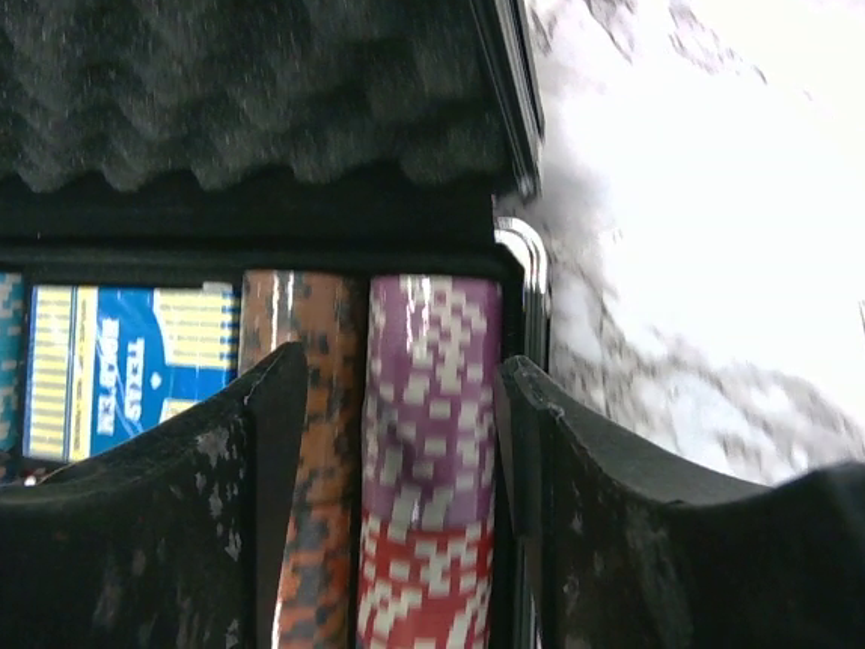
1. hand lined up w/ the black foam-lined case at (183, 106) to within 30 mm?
No.
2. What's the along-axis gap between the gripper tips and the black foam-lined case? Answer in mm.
Roughly 50 mm.
